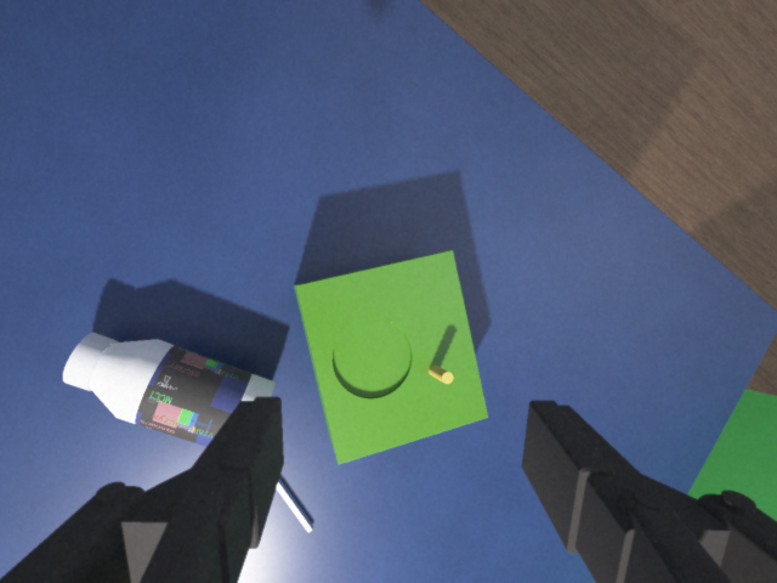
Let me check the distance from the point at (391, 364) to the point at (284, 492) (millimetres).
119
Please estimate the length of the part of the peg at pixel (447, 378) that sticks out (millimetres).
22
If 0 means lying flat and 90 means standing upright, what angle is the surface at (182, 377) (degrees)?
36
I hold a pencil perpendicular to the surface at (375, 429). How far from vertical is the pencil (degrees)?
0
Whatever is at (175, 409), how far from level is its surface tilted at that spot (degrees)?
7
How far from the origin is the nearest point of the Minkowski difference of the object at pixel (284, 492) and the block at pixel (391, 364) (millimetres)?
43
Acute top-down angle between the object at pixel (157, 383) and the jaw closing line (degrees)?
22
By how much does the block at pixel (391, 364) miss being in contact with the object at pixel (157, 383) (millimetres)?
25
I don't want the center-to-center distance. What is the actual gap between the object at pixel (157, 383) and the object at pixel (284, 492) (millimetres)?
25
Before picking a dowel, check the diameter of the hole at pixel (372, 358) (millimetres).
47
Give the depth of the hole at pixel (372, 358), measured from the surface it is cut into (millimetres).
4
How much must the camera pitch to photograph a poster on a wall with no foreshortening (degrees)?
76
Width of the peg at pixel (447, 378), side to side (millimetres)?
6
